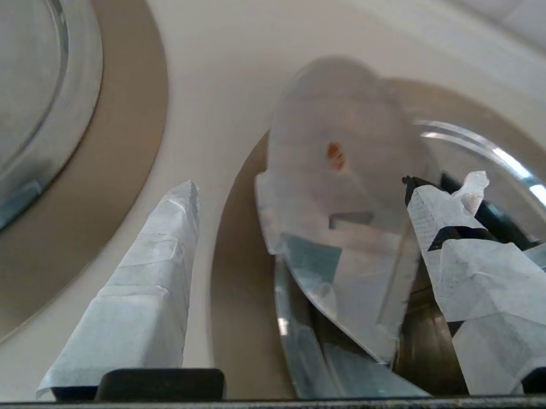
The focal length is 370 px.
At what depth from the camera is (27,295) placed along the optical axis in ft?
0.485

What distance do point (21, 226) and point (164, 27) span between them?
139 mm

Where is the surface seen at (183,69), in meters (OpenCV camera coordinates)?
(-0.051, -0.078, 0.212)

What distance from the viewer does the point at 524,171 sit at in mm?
262

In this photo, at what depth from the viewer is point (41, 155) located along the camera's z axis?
6.63 inches

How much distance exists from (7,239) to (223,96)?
128 millimetres

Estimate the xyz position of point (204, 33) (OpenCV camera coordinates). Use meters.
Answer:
(-0.042, -0.106, 0.227)

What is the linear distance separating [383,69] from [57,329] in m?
0.255

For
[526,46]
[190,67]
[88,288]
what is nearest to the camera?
[88,288]

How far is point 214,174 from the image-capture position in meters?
0.191

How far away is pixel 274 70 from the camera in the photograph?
0.763 ft

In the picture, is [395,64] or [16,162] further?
[395,64]

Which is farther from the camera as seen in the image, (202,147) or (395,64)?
(395,64)

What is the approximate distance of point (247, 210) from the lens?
0.602ft

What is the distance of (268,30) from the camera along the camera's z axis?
0.244 meters

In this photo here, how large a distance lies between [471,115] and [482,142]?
0.079 ft

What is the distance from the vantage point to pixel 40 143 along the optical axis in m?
0.170

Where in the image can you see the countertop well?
[236, 272]
